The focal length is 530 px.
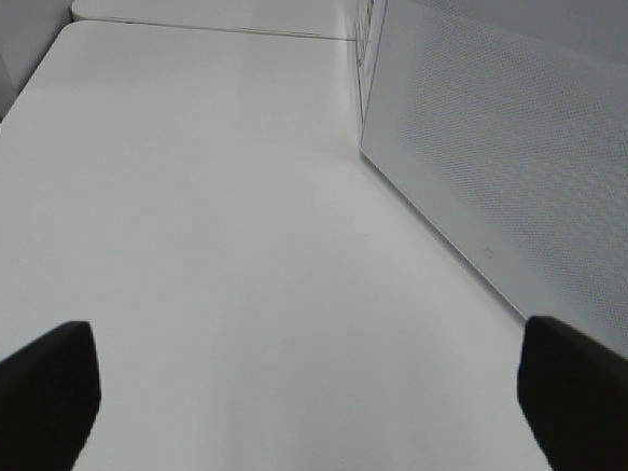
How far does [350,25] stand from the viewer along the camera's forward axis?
0.712 metres

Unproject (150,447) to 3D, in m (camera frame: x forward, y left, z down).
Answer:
(0.324, 0.098, 0.127)

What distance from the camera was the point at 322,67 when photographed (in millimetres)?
634

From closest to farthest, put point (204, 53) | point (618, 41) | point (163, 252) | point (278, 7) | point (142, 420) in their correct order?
1. point (618, 41)
2. point (142, 420)
3. point (163, 252)
4. point (204, 53)
5. point (278, 7)

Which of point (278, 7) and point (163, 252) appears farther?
point (278, 7)

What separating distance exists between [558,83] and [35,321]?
0.375 metres

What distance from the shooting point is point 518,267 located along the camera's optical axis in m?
0.401

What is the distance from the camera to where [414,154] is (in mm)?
458

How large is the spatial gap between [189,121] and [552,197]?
0.359m

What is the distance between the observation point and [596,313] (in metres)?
0.352

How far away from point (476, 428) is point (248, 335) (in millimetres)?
163

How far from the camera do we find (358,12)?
0.663 metres

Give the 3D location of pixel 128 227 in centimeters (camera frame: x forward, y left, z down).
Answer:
(44.2, 15.4, -0.6)

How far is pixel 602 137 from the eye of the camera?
0.303 meters

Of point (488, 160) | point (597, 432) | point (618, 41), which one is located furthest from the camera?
point (488, 160)

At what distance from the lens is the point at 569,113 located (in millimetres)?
314

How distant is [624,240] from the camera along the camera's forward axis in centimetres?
31.4

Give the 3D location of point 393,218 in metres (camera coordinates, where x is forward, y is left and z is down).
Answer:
(0.472, -0.071, -0.015)

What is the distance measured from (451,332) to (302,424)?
5.15 inches

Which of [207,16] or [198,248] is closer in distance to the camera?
[198,248]

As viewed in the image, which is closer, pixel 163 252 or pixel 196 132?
pixel 163 252

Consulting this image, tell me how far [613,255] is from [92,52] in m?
0.576

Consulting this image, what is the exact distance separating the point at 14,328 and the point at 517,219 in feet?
1.180
